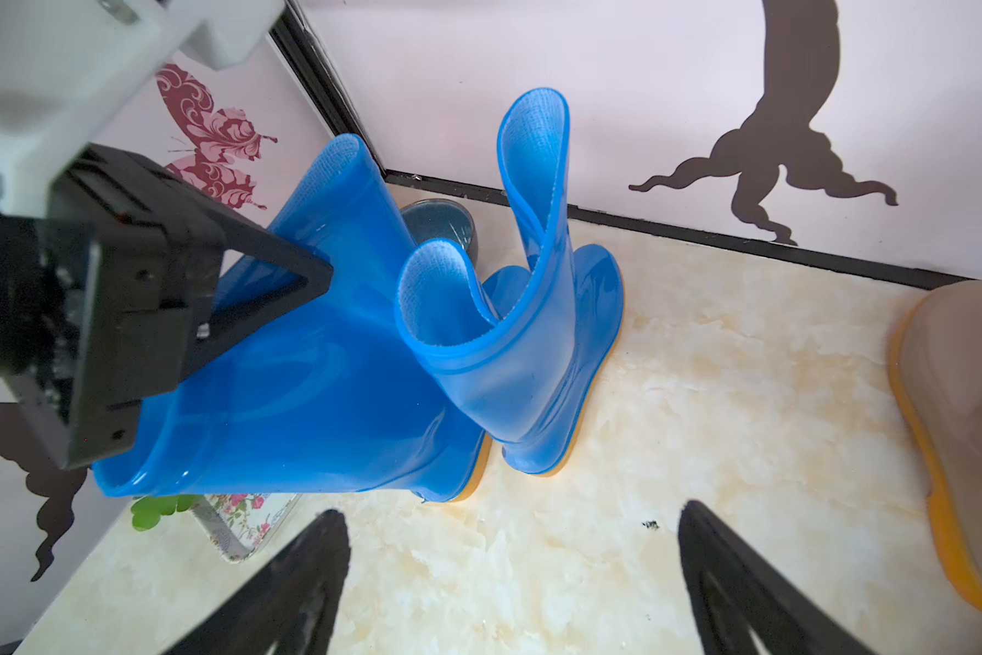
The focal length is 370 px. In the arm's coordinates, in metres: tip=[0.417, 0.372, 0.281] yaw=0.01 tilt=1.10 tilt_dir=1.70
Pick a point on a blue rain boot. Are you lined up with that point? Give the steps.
Blue rain boot: at (514, 339)
Where the gripper would land if lowered straight down: (588, 579)
Gap right in the picture: about 0.000 m
Gap up in the picture: about 0.051 m
Picture right, in the arm's axes = (cos(yaw), sin(yaw)) = (cos(0.01), sin(0.01)) = (1.000, 0.010)
Picture up, in the arm's axes = (-sin(yaw), cos(yaw)) = (-0.010, 1.000)
Move = gap right * picture right + gap up * picture up = 0.000 * (1.000, 0.010) + 0.051 * (-0.010, 1.000) = (-0.001, 0.051) m
Goal = tip + move = (0.417, 0.372) + (-0.001, 0.051) = (0.416, 0.423) m
Length of the move = sqrt((-0.001)^2 + 0.051^2) = 0.051 m
Lined up (within 0.02 m)? 0.051 >= 0.02, so no
